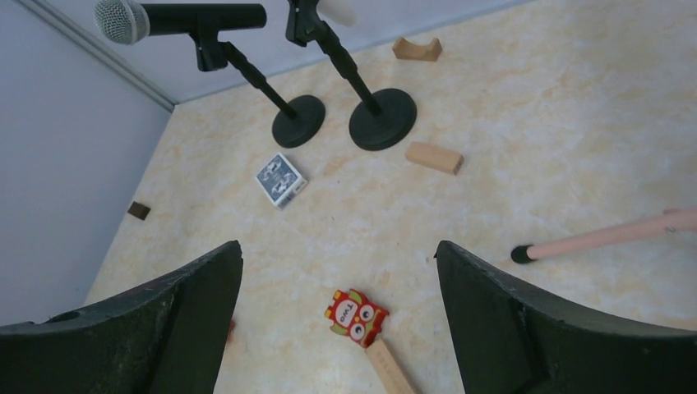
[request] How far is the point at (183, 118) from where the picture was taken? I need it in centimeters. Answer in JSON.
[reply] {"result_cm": 88.5}
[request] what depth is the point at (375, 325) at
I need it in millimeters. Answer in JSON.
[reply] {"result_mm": 401}
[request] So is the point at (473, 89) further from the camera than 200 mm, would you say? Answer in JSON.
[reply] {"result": true}
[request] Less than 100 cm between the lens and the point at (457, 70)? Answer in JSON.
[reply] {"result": true}
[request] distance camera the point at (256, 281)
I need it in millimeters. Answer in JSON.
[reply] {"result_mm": 536}
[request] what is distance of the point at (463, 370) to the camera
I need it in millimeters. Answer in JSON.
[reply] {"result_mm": 115}
